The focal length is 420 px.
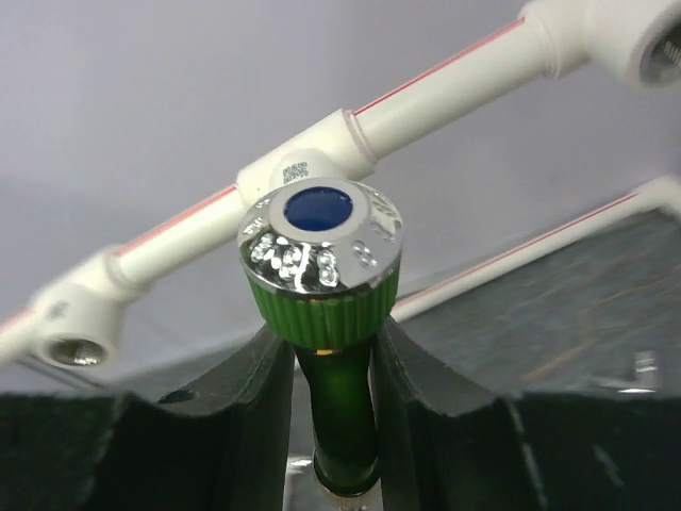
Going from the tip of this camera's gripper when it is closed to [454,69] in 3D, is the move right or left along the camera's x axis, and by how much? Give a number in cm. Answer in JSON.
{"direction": "right", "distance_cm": 4.9}

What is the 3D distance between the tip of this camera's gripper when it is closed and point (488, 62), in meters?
0.12

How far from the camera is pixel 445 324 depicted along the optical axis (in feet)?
1.82

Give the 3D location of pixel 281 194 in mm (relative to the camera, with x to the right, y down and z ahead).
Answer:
(-13, -14, 92)

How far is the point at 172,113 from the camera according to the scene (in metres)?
0.46

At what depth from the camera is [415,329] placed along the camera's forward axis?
0.57 meters

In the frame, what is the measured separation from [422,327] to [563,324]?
17.2 centimetres

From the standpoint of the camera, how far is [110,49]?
409 mm

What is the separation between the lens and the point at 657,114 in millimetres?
445

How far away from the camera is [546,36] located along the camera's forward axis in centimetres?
15.5

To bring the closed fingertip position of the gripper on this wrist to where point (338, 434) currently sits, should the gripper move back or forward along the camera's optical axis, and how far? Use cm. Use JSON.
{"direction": "back", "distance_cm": 3.9}

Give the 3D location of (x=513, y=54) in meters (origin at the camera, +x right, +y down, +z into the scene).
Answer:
(0.067, -0.078, 0.158)

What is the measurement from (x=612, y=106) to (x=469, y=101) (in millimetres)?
380

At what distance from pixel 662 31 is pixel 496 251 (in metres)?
0.48

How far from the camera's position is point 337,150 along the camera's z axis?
172mm

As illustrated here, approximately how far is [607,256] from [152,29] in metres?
0.56

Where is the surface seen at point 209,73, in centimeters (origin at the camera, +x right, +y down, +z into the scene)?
(-13.3, -18.8, 42.5)

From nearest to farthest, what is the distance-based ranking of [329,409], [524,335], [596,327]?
[329,409] → [596,327] → [524,335]

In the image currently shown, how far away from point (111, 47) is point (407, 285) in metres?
0.48

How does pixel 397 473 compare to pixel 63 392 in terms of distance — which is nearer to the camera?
pixel 397 473

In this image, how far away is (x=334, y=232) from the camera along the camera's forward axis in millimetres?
82

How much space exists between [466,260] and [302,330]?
561 mm

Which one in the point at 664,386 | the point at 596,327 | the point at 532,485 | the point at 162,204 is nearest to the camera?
the point at 532,485

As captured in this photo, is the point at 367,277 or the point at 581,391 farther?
the point at 581,391

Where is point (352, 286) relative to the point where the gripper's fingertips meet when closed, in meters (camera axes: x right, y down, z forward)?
(0.005, -0.015, -0.072)

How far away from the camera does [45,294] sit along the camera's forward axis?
0.731ft

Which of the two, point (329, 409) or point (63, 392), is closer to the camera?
point (329, 409)
